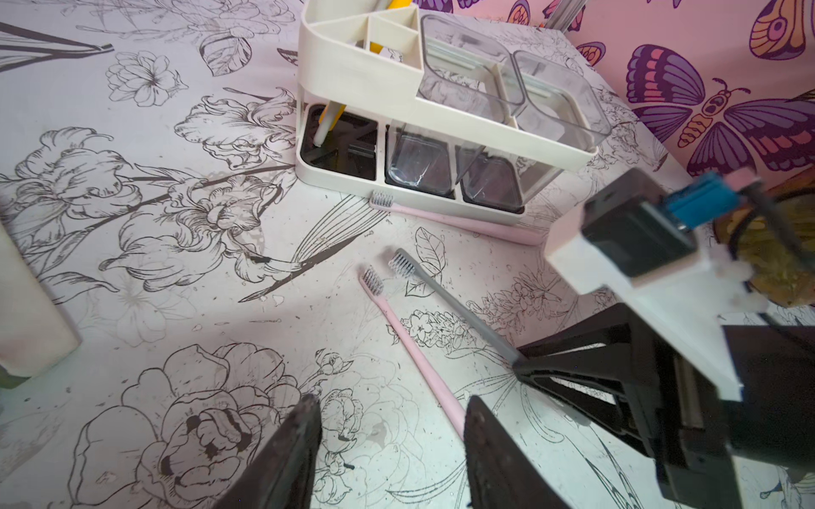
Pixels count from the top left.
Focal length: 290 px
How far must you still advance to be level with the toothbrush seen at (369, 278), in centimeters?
~11.4 cm.

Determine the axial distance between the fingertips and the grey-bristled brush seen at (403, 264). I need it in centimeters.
~14.2 cm.

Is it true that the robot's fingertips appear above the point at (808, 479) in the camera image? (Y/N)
Y.

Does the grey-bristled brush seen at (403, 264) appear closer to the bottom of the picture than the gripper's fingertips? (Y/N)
N.

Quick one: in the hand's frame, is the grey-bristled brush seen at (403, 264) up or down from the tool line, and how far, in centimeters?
2.7 cm down.

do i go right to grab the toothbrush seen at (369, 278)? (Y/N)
N.

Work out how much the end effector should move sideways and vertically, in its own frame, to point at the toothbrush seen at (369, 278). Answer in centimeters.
1.8 cm left, then 2.3 cm down.

